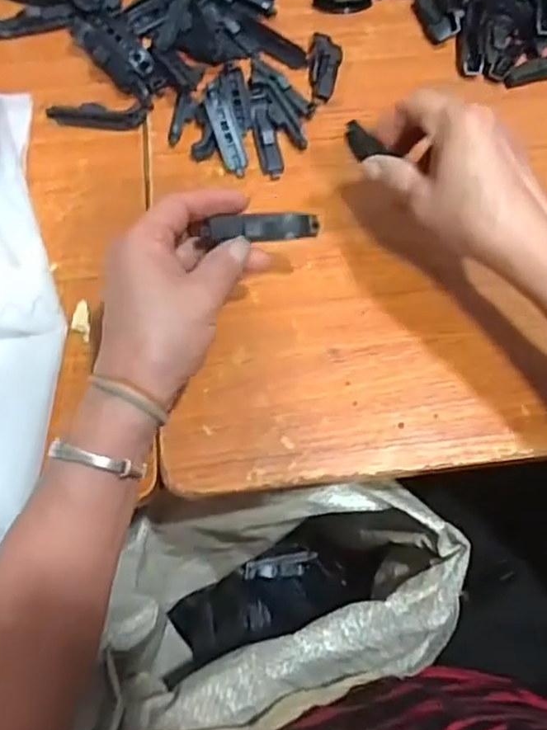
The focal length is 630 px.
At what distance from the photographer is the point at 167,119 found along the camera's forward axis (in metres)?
0.492

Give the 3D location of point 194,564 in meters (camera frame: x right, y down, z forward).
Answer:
(-0.072, 0.179, 0.586)

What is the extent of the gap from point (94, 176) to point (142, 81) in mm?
87

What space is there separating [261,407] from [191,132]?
23.1 cm

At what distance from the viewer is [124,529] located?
347 millimetres

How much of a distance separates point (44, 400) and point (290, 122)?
0.900ft

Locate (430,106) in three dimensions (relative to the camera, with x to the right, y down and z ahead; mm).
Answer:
(90, -148, 346)

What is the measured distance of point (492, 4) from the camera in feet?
1.673

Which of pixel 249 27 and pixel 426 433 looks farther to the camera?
pixel 249 27

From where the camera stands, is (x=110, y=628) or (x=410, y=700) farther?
(x=110, y=628)

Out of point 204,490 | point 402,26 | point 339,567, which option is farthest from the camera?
point 339,567

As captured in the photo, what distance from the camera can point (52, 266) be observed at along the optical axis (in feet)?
1.476

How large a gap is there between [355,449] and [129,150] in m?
0.287

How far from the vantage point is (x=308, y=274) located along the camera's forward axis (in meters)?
0.449

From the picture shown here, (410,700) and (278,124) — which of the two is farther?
(278,124)

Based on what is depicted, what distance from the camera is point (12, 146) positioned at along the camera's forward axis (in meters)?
0.475

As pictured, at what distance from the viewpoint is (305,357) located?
1.411ft

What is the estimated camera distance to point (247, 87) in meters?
0.487

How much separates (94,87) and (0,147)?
0.098m

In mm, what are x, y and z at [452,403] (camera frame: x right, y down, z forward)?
(120, 25, 423)

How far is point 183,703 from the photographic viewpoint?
456 mm

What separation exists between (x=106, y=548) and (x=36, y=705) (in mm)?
74

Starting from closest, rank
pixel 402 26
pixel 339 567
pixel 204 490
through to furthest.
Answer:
1. pixel 204 490
2. pixel 402 26
3. pixel 339 567
